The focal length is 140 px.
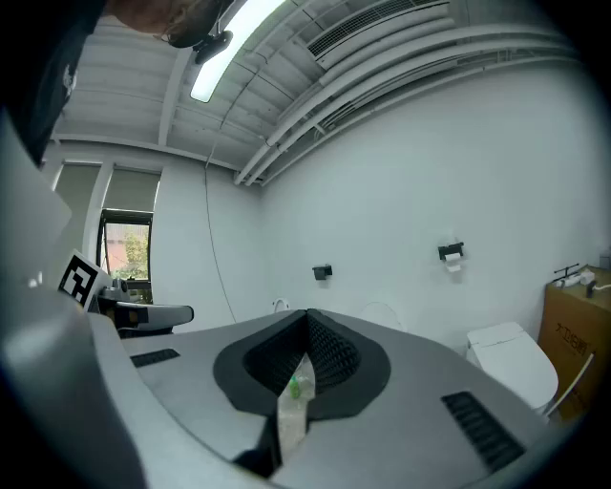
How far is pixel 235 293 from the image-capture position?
180.3 cm

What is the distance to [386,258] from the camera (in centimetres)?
109.2

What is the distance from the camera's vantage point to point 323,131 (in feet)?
4.51

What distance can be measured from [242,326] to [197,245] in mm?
2025

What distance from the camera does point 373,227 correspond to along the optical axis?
1.17 m

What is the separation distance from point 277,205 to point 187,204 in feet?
4.10

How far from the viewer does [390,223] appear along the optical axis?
42.07 inches

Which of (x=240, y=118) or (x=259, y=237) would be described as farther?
(x=259, y=237)

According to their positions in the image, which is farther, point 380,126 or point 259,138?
point 259,138

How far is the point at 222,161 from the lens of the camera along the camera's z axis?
1794mm

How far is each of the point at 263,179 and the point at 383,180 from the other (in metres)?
1.88

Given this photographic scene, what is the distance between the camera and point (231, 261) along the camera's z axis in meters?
1.87

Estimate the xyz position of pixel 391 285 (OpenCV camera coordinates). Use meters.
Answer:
(0.695, 0.364, 1.050)

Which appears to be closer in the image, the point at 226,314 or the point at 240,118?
the point at 240,118

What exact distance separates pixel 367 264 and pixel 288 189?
1383 mm

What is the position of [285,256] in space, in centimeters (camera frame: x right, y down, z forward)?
(-27.4, 21.5, 191.7)

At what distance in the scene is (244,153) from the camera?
194.0 centimetres
